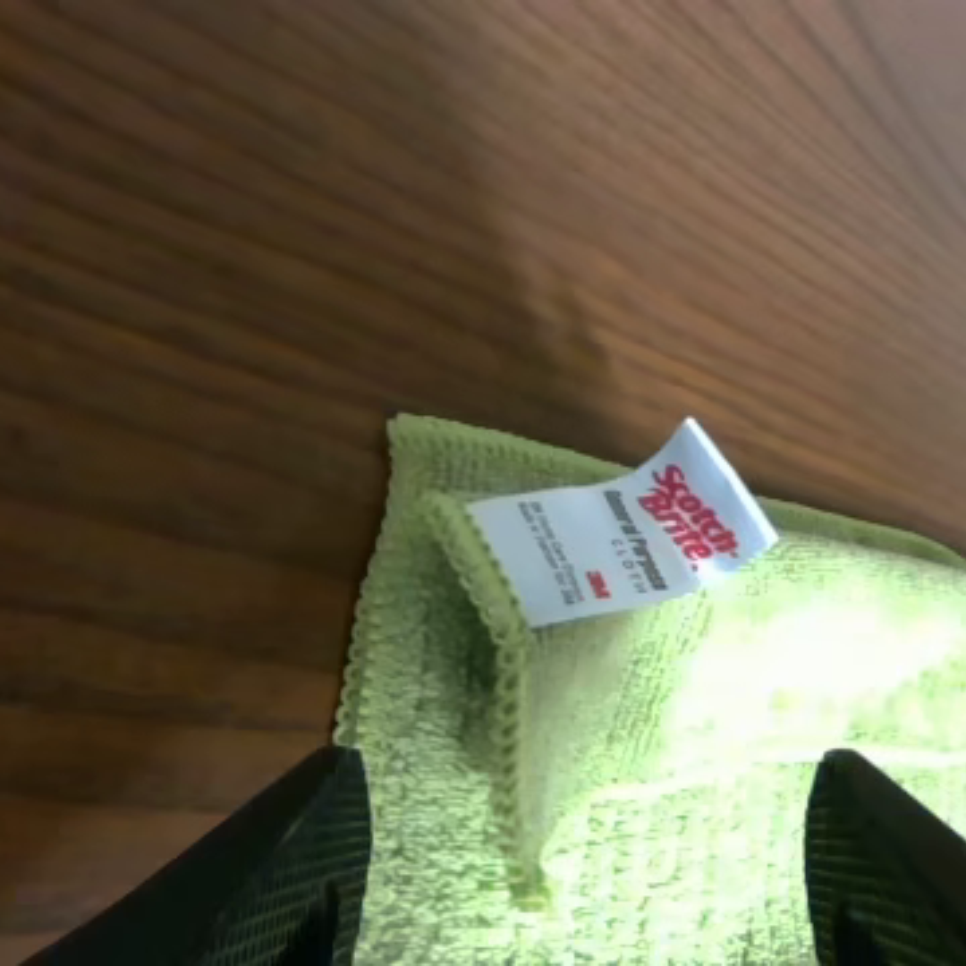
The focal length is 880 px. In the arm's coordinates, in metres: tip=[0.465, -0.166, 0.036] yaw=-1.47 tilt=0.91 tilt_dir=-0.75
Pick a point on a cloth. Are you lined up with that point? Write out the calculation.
Cloth: pixel (594, 749)
Where the gripper would land if lowered straight down: (384, 739)
Offset right in the picture ≈ 0.029 m
Offset up in the picture ≈ -0.004 m
Picture right, in the arm's axes = (cos(yaw), sin(yaw)) = (cos(-1.47), sin(-1.47)) = (0.101, -0.995)
Picture up, in the arm's axes = (-sin(yaw), cos(yaw)) = (0.995, 0.101)
Move = offset right * picture right + offset up * picture up = 0.029 * (0.101, -0.995) + (-0.004) * (0.995, 0.101) = (-0.001, -0.029) m
Goal = tip + move = (0.465, -0.166) + (-0.001, -0.029) = (0.464, -0.195) m
Length of the move = sqrt((-0.001)^2 + (-0.029)^2) = 0.029 m
Lined up (within 0.02 m)? 0.029 >= 0.02, so no
